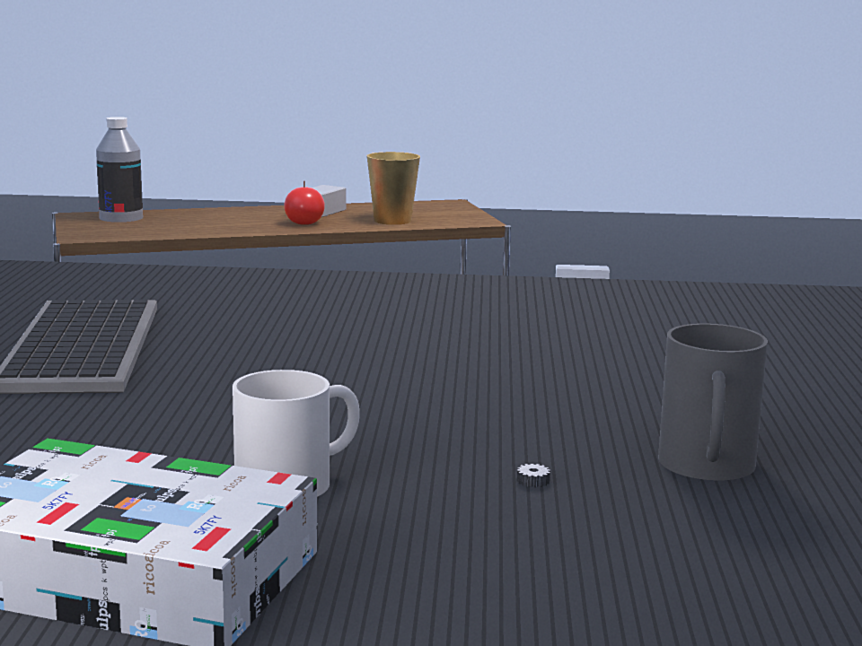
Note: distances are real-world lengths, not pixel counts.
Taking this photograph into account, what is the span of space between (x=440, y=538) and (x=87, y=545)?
27.6 cm

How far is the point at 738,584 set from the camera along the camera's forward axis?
0.940 meters

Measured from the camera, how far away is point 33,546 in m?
0.860

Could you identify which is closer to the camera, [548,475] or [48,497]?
[48,497]

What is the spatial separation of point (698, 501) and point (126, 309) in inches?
29.36

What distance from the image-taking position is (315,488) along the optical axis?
95.9cm

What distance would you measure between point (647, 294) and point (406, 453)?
0.642 metres

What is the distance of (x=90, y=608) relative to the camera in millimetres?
859

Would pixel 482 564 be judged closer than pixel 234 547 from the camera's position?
No

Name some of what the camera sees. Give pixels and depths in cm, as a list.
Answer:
- mug (289,423): 104.0 cm

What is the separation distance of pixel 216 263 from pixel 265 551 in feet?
12.088

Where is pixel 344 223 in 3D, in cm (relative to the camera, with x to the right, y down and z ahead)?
(-13.2, -15.1, 201.3)

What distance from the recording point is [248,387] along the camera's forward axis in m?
1.093

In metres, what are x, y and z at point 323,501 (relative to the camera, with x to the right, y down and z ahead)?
(-0.086, 0.144, 1.063)

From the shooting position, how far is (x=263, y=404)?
1.036 metres

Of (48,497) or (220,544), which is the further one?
(48,497)

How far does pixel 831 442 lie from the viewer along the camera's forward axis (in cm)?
121.3

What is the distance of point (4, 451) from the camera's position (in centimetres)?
115.2
